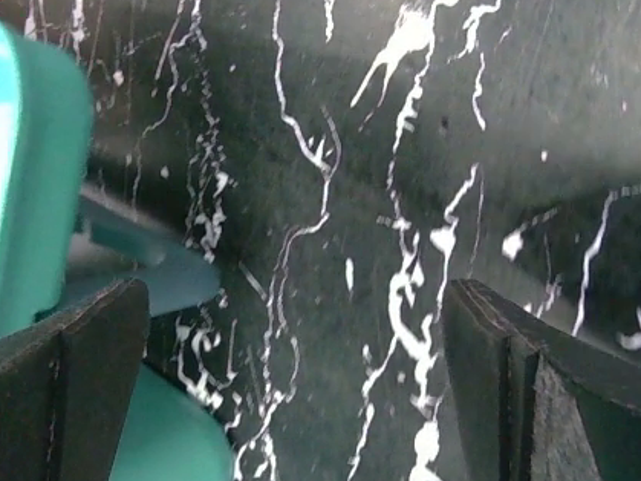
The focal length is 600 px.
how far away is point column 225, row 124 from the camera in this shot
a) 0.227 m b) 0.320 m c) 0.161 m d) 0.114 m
a
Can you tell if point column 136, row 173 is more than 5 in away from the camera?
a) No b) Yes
b
